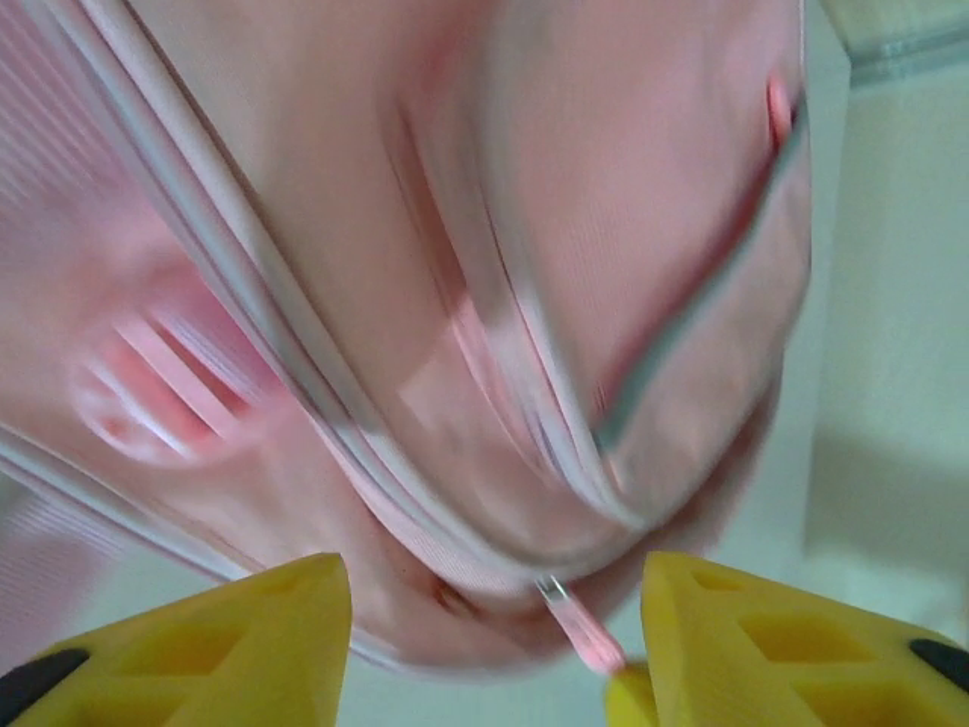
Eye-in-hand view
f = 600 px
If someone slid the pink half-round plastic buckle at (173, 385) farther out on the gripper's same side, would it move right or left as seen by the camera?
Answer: left
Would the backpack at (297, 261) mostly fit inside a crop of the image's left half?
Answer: yes
